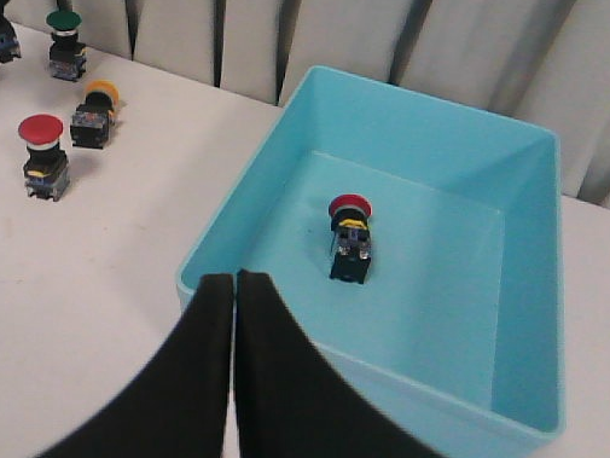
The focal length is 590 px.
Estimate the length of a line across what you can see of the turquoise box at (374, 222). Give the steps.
True size ≈ 24.4 cm
Edges: (256, 154), (561, 330)
Size in pixels = √((561 - 256)² + (330 - 154)²) = 352 px
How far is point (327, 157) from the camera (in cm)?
63.9
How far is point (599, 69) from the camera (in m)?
0.536
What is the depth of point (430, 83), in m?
0.607
